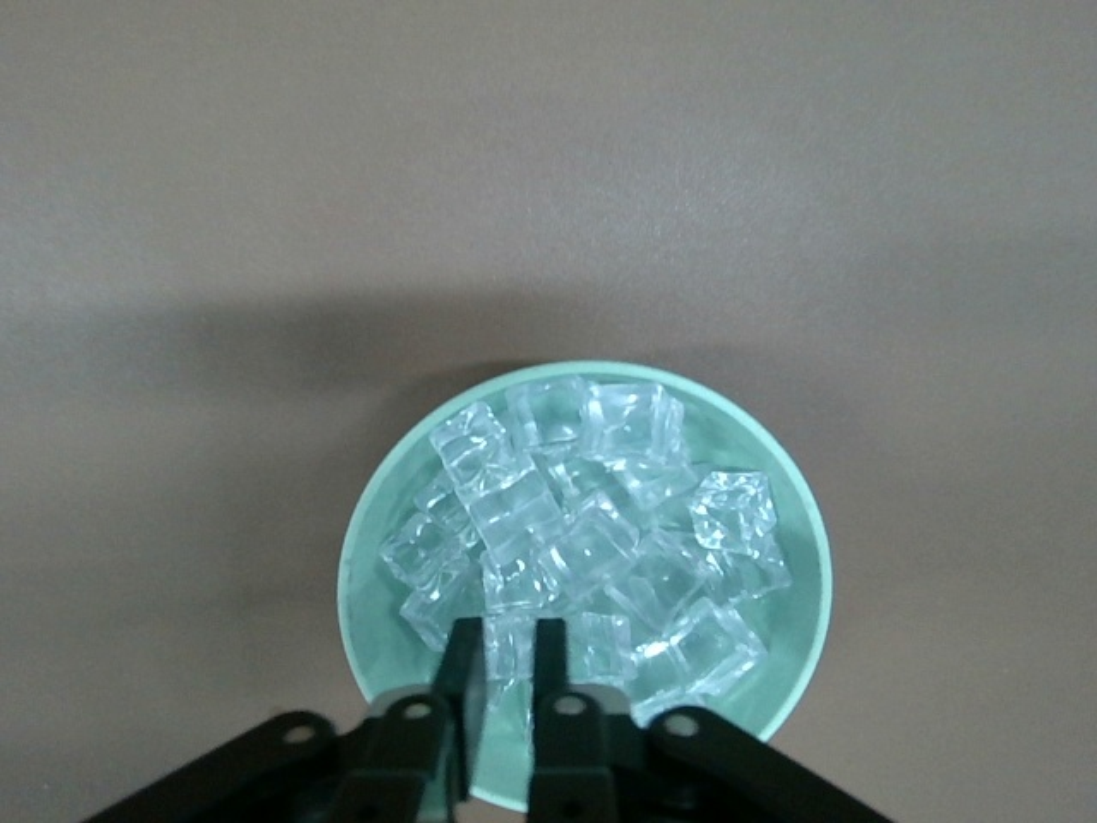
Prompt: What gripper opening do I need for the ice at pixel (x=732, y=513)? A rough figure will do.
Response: 2 cm

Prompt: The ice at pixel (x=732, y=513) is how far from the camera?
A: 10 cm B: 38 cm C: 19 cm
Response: C: 19 cm

